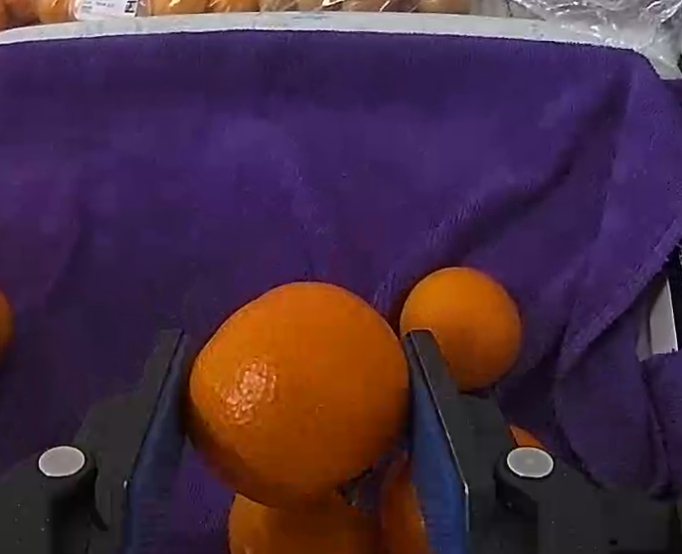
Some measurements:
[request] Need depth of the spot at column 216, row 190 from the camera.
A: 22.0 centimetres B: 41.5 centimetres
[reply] A
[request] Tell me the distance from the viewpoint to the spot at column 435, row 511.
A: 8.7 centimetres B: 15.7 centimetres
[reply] A
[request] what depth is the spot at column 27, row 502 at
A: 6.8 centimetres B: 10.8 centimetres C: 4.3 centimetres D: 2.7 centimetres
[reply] A
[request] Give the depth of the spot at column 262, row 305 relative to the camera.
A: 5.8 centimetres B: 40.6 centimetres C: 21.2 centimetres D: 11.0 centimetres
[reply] D
